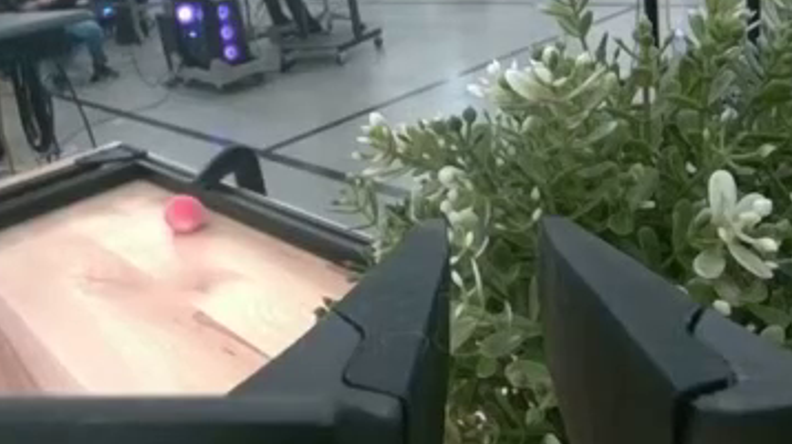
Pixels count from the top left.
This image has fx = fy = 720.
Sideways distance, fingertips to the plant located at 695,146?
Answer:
Close to 4.8cm to the right.
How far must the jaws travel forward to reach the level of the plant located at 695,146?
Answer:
4.6cm in the pointing direction.
